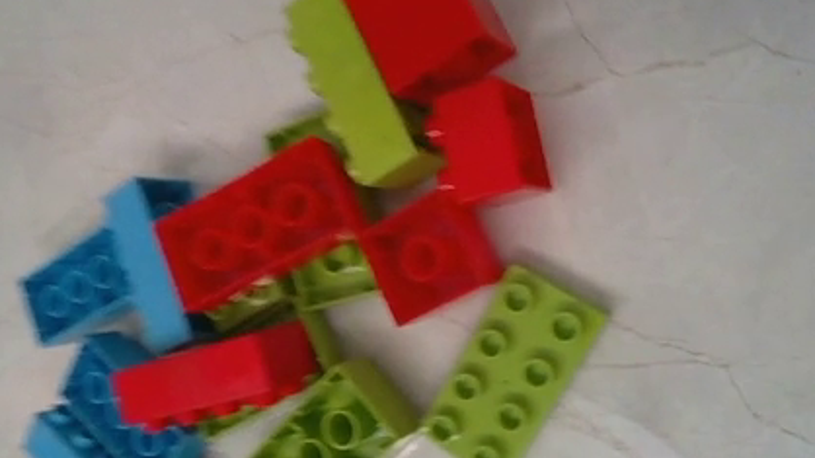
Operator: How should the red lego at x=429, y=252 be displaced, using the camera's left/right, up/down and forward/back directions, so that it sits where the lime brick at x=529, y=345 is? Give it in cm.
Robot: 3 cm right / 3 cm down / 0 cm back.
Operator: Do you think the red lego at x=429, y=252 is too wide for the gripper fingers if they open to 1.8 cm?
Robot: Yes.
